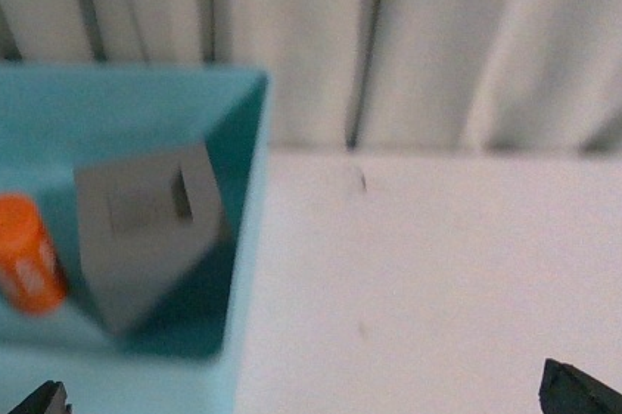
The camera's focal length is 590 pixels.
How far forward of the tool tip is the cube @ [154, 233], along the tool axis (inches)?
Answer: 9.8
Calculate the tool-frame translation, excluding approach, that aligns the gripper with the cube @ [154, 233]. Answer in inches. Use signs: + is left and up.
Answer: [+2.3, -4.1]
